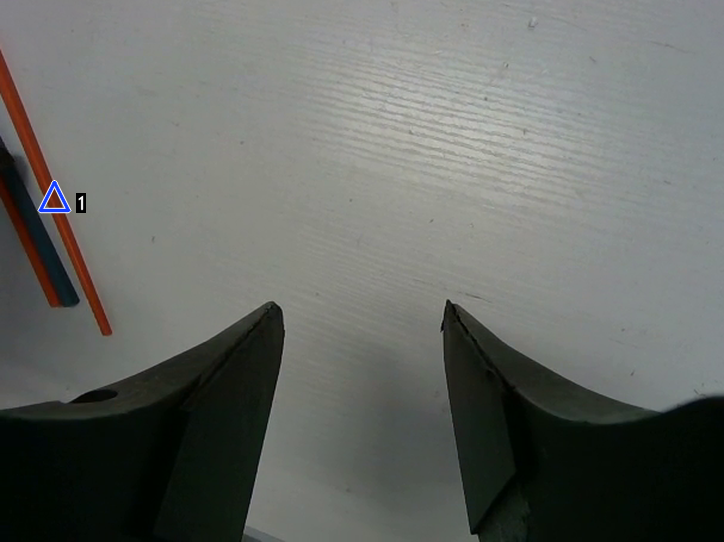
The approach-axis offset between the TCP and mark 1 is 110 mm.
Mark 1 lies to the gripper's left.
